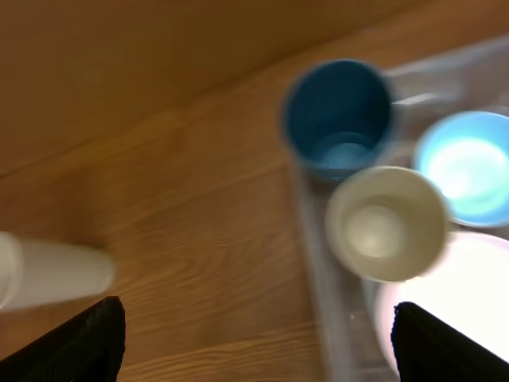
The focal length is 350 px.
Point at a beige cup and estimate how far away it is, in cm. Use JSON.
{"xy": [19, 274], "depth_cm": 37.6}
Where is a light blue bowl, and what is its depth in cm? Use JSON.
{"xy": [484, 157], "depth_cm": 37.8}
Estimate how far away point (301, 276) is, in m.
0.45
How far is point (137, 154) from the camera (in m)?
0.57
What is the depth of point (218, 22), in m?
0.43
